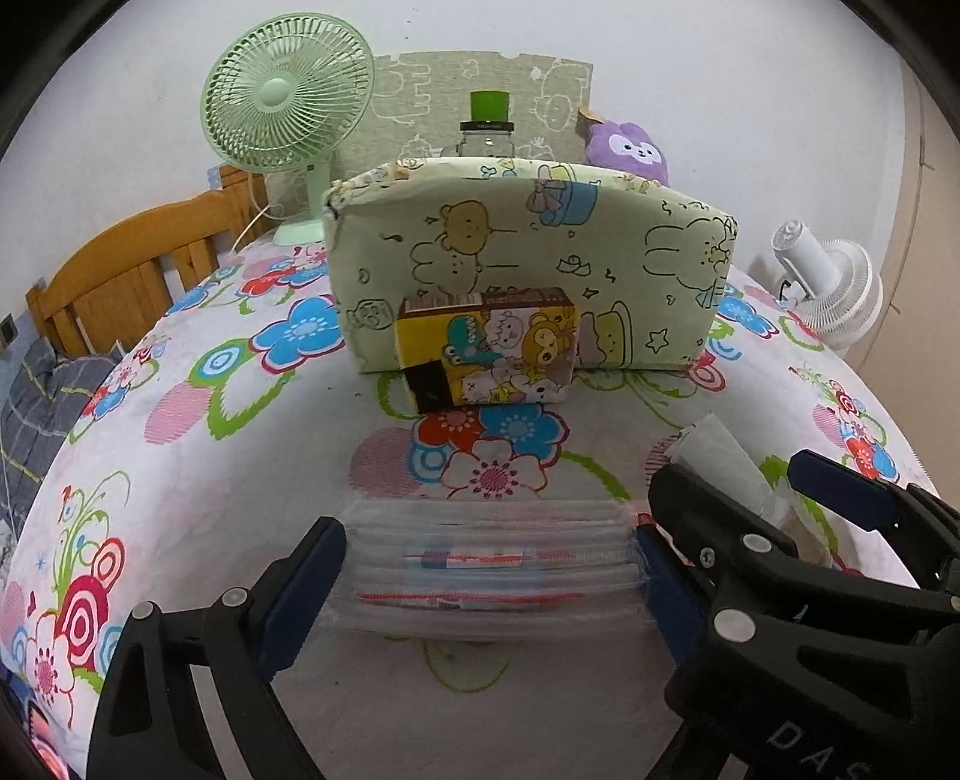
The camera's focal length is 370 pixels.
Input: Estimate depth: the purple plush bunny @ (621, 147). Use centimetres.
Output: approximately 41.4 centimetres
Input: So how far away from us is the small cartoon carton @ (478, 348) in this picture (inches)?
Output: approximately 5.7 inches
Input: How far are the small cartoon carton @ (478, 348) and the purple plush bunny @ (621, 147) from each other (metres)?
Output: approximately 0.509 metres
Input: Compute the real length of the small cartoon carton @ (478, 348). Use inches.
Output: approximately 2.9 inches
